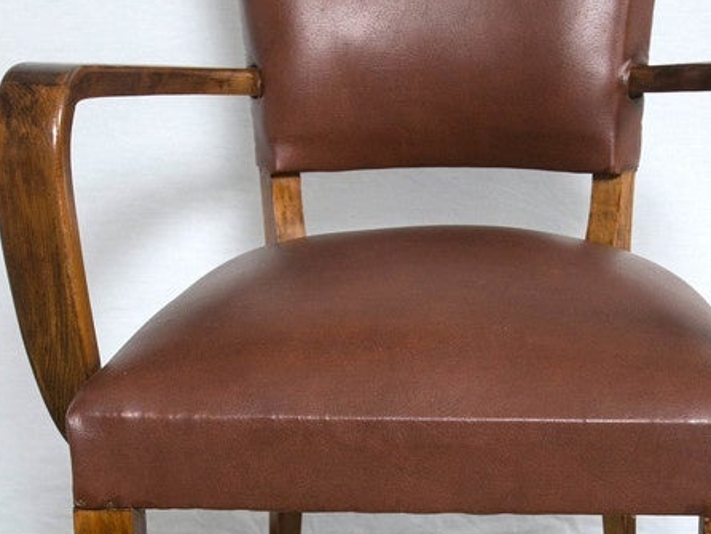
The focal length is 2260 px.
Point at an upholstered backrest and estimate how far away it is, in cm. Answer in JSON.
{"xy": [447, 7], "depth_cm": 207.3}
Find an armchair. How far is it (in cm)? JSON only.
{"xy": [432, 305], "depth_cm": 173.0}
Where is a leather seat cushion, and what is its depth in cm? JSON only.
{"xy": [426, 384], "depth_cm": 163.8}
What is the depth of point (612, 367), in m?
1.643
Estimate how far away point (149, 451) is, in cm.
164.4
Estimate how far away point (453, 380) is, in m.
1.638
